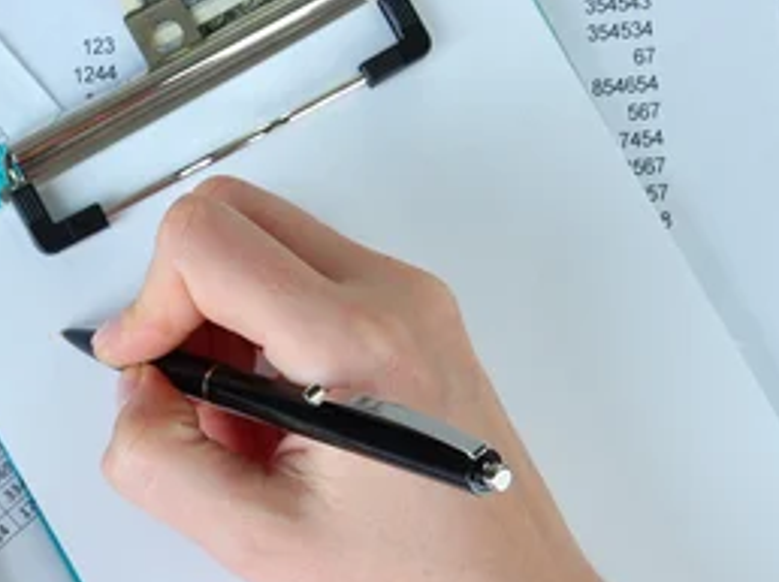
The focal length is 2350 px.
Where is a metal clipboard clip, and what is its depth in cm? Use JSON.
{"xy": [197, 82], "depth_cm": 54.5}
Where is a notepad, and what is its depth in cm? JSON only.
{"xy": [605, 447], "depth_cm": 54.4}
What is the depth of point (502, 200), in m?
0.548
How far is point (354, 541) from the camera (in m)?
0.492
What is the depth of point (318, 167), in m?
0.546
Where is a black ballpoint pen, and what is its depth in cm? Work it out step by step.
Pixel: (333, 420)
Opposite edges: (64, 333), (508, 474)
Size in pixels = √((508 - 64)² + (474 - 333)²) = 466 px
Actual size ≈ 9.2 cm
Depth = focal length × actual size / size in pixels = 2350 × 9.2 / 466 = 46.4 cm
